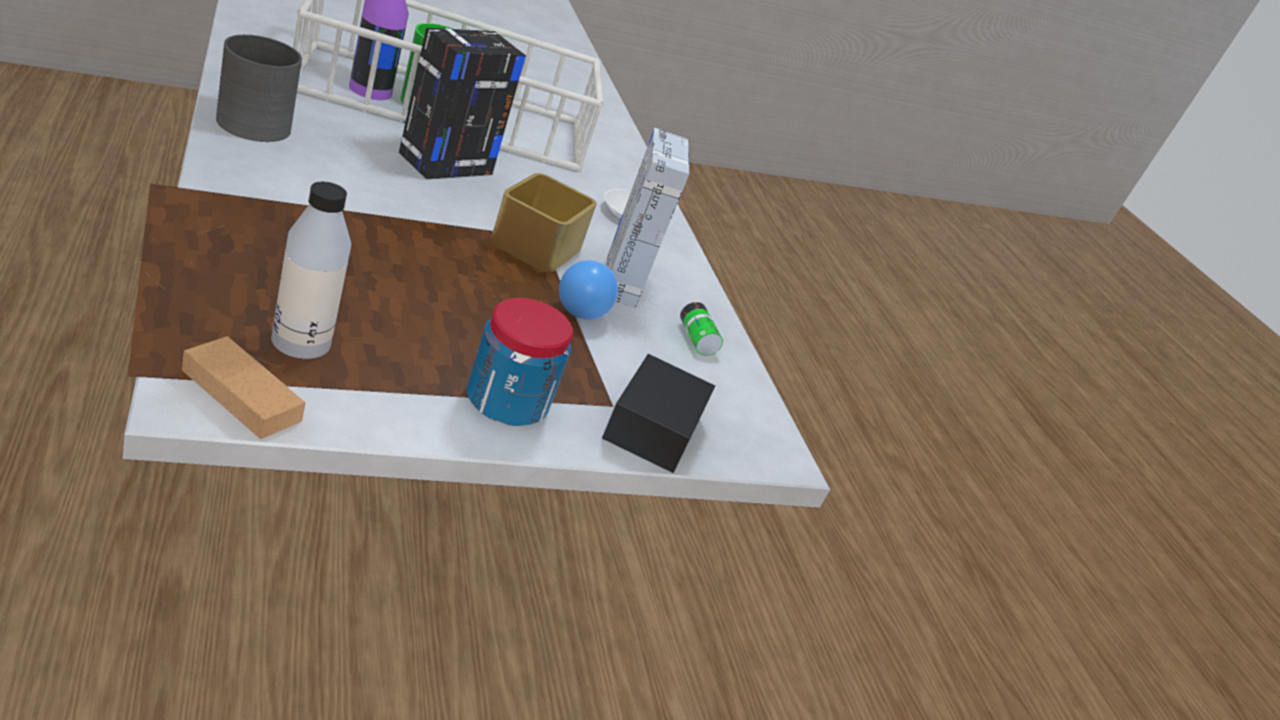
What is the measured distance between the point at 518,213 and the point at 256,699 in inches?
39.35

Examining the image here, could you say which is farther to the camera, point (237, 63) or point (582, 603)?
point (582, 603)

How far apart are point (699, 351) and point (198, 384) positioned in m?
0.53

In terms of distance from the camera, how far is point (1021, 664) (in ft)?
7.68

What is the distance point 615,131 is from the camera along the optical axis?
5.257ft

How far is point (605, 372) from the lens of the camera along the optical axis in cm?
105.7

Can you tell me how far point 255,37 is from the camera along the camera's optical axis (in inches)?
47.44

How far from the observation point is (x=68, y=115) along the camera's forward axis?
2.86 meters

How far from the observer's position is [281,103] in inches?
46.78

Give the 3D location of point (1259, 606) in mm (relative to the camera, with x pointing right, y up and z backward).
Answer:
(1768, -703, -2879)

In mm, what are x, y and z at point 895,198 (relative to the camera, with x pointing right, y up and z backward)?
(1169, 739, -4616)

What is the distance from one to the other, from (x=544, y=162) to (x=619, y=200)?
12.4cm

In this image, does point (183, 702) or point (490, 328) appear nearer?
point (490, 328)

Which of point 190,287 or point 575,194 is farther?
point 575,194

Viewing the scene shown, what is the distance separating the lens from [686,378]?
1.01m

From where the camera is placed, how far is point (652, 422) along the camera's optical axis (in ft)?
3.08

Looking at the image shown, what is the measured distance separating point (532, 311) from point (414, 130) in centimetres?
45.6
